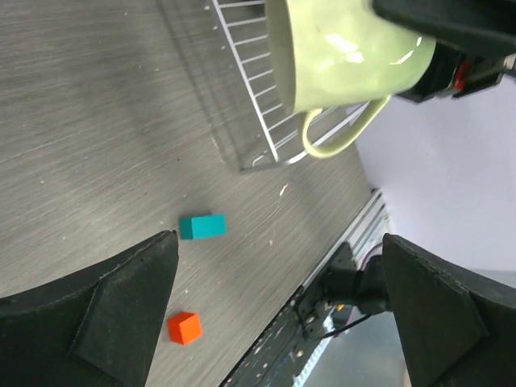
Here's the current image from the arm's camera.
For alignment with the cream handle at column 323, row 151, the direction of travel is right.
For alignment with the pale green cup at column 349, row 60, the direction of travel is right.
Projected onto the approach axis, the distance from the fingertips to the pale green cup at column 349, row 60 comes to 3.7in.
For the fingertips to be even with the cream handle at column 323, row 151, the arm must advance 4.3in.
